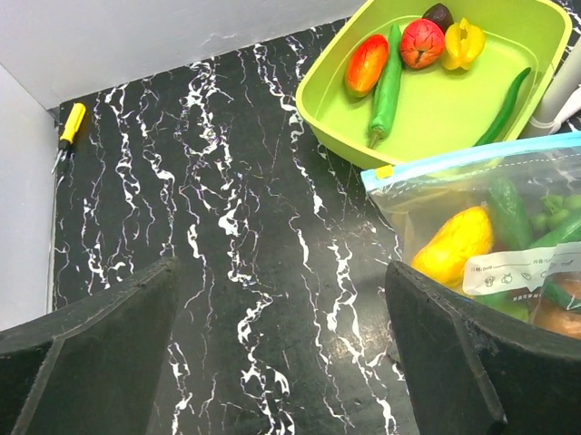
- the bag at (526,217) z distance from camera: 13 inches
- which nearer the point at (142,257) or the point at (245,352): The point at (245,352)
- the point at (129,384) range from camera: 4 inches
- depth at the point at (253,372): 18 inches
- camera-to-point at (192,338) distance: 19 inches
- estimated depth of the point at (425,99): 23 inches
